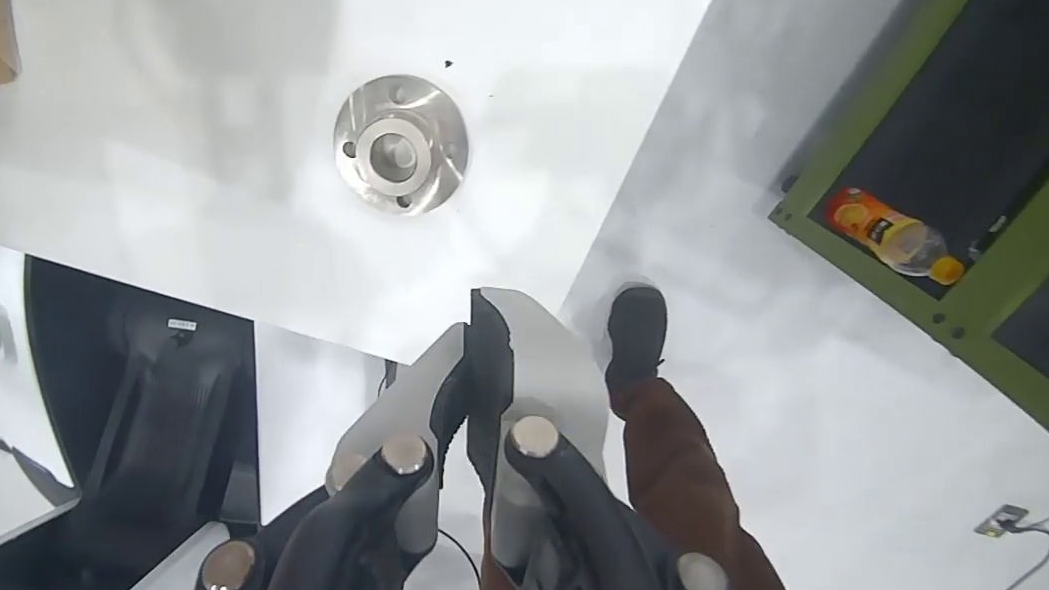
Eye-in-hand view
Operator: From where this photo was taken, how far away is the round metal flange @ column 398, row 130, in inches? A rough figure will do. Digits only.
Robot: 8
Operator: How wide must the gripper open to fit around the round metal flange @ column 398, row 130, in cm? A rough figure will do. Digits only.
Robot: 6
